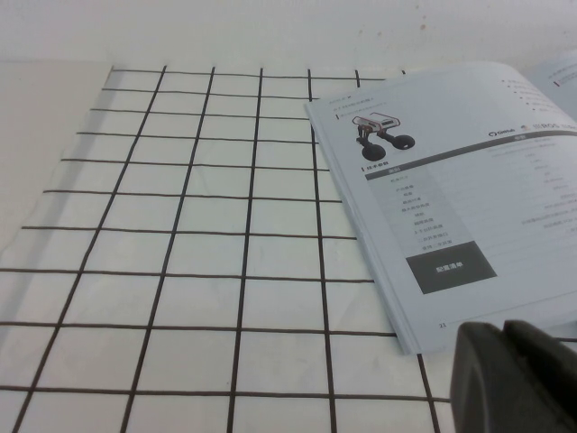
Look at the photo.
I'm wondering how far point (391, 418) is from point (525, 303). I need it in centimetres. The real-world distance between point (525, 303) and point (391, 418) is approximately 10.2 cm.
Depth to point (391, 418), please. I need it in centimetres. The distance from the camera to point (391, 418) is 26.2 cm.
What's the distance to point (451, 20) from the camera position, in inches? In this image, the depth of point (451, 20) is roughly 21.2 in.
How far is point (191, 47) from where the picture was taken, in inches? In camera coordinates, point (191, 47) has a depth of 21.5 in.
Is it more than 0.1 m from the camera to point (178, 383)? yes
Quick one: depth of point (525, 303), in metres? Looking through the camera, point (525, 303) is about 0.300 m away.
